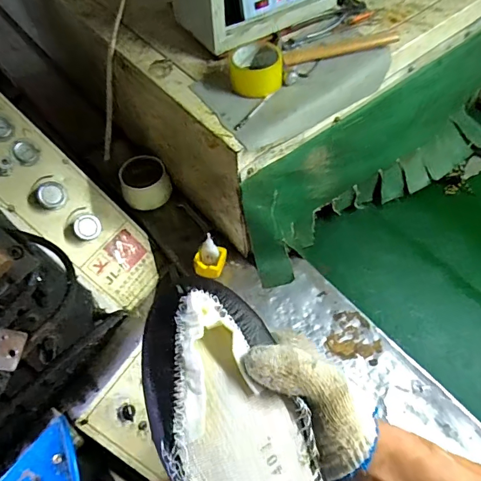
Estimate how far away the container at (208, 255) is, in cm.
92.3
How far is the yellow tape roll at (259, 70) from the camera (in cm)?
72.9
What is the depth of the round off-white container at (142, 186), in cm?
102.4
